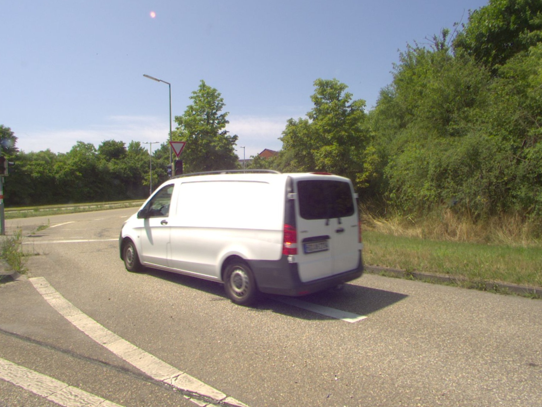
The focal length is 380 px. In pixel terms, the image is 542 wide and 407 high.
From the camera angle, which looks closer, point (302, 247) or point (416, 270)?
point (302, 247)

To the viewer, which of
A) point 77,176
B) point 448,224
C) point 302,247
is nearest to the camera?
point 302,247

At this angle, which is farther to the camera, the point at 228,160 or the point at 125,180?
the point at 125,180

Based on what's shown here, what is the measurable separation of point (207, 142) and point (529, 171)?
17.9 meters

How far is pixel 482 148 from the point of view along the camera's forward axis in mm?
13177

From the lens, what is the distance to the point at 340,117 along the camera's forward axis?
16.5 meters

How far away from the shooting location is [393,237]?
521 inches

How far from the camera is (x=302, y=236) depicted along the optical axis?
4.64 m

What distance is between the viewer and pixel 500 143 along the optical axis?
13.4 metres

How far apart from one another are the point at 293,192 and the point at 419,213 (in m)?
11.6

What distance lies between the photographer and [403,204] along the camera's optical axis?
1625 cm

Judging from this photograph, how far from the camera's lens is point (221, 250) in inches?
217

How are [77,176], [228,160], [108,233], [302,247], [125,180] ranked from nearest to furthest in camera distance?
[302,247], [108,233], [228,160], [77,176], [125,180]

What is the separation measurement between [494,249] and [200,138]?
68.9 ft

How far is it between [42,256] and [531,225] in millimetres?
13937

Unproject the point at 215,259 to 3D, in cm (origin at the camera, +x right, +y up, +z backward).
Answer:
(-84, -80, -563)

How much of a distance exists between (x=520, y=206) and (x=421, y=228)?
3.01m

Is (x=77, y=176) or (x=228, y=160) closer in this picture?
(x=228, y=160)

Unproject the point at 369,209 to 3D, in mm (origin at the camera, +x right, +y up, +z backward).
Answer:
(1448, -84, -5781)

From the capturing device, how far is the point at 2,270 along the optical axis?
6900 mm

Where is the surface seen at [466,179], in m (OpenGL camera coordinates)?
(6.48, 0.79, -13.18)

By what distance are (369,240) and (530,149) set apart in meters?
12.1

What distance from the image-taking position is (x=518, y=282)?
20.8ft
